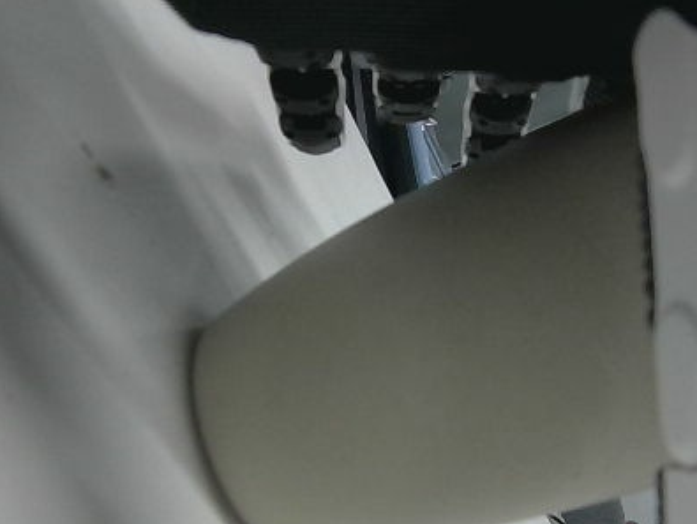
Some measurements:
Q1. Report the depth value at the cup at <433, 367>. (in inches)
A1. 4.6 in

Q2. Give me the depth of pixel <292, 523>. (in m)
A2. 0.144 m

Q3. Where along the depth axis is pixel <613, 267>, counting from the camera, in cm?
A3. 10.4 cm

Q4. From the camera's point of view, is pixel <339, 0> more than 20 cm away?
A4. no

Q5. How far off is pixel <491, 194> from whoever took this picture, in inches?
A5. 4.5 in

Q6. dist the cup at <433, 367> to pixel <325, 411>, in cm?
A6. 2.2 cm

